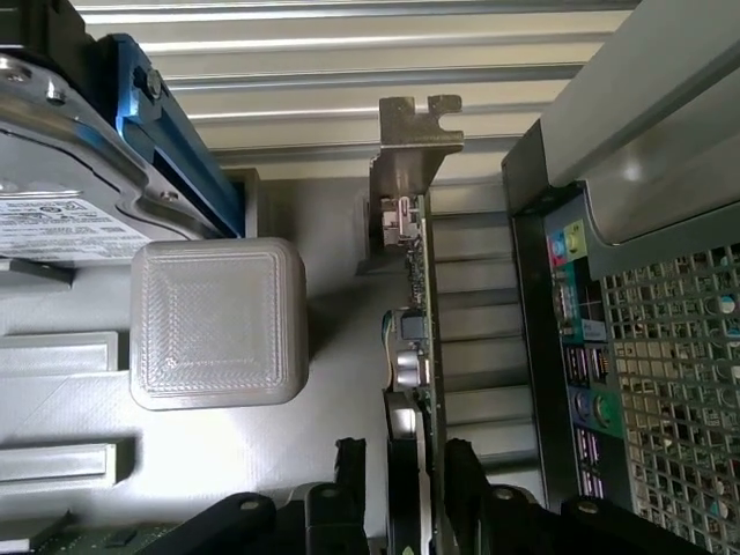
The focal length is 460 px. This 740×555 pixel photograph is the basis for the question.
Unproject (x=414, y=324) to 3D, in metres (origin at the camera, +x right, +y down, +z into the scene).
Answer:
(0.014, 0.013, 0.143)

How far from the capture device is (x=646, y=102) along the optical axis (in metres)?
0.121

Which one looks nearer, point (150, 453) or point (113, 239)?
point (113, 239)

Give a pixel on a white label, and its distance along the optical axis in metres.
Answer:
(58, 221), 0.135 metres

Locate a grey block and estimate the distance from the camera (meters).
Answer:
(216,324), 0.074 meters

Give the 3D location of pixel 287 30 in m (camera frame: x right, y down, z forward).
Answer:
(-0.044, -0.136, 0.243)

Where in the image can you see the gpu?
[413,289]

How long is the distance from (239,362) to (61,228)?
0.107 metres

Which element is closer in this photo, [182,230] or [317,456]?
[182,230]

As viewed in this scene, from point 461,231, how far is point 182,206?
0.139 meters

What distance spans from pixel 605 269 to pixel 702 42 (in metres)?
0.086

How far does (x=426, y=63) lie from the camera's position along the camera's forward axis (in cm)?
24.4

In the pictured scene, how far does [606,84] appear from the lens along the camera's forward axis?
13.7cm

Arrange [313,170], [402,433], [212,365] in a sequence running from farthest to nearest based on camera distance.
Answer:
[313,170], [402,433], [212,365]

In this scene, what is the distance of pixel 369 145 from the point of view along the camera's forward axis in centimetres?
23.6

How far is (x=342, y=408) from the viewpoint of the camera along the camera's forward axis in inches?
8.29

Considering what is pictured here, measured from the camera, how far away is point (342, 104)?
9.39 inches

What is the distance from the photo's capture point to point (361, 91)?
0.788 feet

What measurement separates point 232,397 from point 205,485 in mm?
156

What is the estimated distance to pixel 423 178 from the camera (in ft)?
0.411
